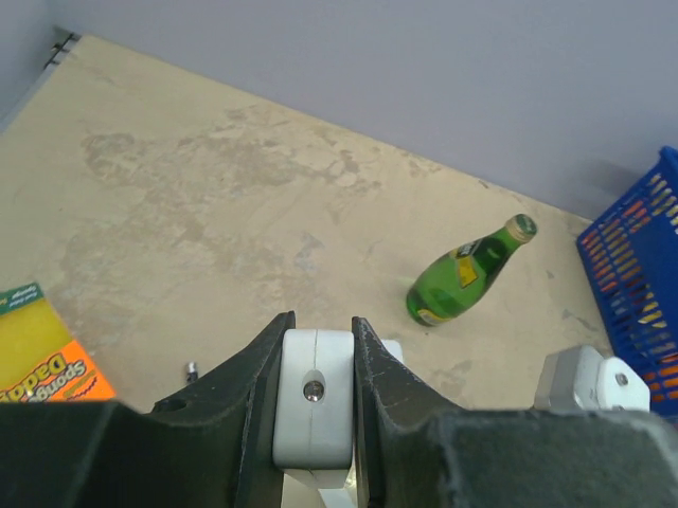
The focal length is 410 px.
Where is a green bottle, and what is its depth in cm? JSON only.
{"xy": [450, 286], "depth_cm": 45.2}
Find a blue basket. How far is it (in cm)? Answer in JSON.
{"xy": [627, 248], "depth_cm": 65.0}
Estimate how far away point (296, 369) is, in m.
0.11
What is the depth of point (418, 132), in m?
0.68
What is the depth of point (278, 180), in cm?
55.4
